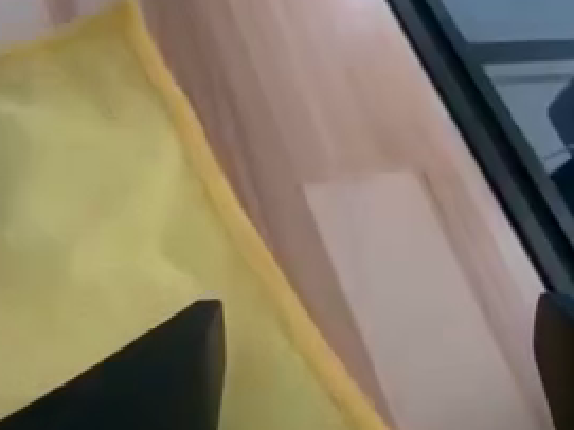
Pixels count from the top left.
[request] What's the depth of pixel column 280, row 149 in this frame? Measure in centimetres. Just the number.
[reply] 18.5
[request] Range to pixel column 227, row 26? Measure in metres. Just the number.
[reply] 0.208
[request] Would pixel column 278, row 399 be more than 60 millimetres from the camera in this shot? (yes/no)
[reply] yes
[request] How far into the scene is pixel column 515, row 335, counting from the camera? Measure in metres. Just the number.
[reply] 0.169
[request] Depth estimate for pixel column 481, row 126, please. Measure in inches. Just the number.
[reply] 8.3
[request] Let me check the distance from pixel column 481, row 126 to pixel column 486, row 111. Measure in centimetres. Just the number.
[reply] 0.7
